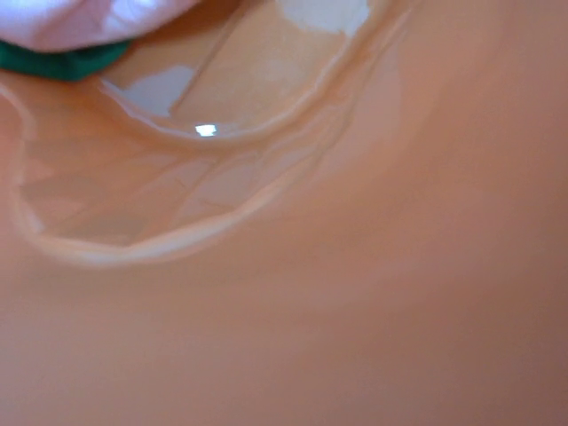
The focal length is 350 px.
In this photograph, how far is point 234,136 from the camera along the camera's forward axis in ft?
0.588
